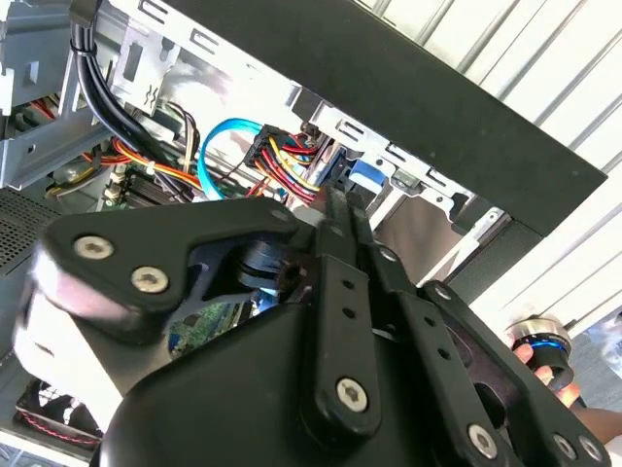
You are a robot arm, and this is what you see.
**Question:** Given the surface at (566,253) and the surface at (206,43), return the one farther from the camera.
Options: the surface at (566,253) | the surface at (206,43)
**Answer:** the surface at (566,253)

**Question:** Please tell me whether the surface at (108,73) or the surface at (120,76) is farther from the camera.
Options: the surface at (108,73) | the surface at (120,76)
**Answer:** the surface at (108,73)

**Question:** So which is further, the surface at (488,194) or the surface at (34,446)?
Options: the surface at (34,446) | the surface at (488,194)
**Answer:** the surface at (34,446)

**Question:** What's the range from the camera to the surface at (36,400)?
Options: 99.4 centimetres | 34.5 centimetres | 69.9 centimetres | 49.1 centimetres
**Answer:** 34.5 centimetres

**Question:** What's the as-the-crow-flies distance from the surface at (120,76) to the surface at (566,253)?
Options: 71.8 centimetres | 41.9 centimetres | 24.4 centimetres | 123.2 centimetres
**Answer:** 41.9 centimetres

